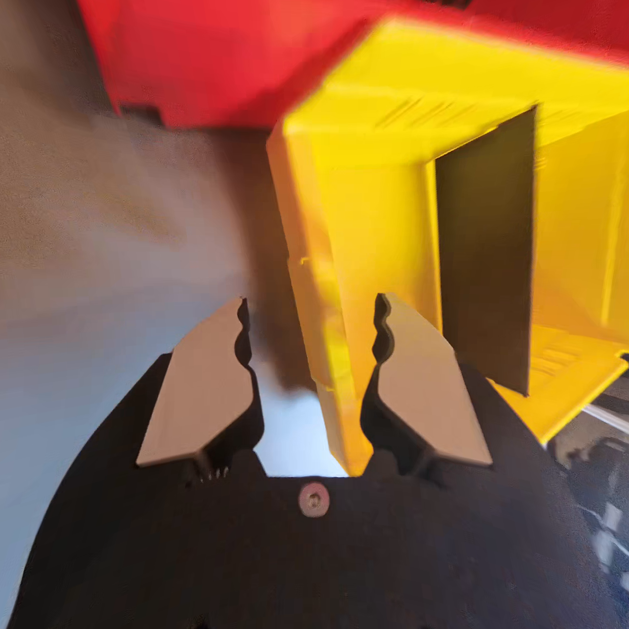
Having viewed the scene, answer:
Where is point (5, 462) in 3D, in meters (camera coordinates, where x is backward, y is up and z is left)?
(-0.130, -0.073, 0.153)

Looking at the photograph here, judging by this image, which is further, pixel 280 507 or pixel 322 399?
pixel 322 399

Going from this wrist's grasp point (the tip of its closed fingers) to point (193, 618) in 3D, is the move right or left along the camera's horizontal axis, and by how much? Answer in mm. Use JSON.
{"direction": "left", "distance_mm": 17}

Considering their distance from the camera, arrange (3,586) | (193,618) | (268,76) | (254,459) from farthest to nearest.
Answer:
(3,586)
(268,76)
(254,459)
(193,618)

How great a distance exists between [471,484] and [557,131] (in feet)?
1.007

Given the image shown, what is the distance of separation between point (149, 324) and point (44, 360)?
0.048 meters

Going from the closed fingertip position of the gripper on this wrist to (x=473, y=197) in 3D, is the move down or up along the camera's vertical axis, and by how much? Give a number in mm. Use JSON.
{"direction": "up", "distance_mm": 79}

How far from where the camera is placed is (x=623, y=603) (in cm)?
121.6

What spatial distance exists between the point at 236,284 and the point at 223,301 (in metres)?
0.013

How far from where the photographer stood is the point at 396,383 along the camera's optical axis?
7.8cm

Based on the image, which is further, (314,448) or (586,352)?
(586,352)

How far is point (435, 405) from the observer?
7.2 centimetres

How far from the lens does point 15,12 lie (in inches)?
4.38

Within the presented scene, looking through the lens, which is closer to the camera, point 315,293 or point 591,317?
point 315,293

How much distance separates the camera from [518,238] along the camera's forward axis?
177 mm

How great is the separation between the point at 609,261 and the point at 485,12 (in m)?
0.232

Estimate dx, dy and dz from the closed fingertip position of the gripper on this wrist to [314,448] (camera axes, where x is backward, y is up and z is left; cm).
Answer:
(-7.3, -11.9, 0.0)

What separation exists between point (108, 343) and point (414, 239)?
8.99 inches

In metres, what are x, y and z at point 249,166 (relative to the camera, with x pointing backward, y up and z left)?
(-0.162, 0.091, 0.040)

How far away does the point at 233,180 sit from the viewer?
15.9 cm

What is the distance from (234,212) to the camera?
0.531ft

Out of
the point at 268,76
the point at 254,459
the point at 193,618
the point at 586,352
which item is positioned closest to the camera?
the point at 193,618

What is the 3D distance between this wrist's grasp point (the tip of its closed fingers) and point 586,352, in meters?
0.268

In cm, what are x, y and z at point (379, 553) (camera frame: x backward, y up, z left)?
(-4.3, -3.9, -1.1)

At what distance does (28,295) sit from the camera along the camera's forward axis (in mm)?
125

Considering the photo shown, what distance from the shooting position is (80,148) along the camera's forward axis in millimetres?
126

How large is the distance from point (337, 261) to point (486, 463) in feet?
0.506
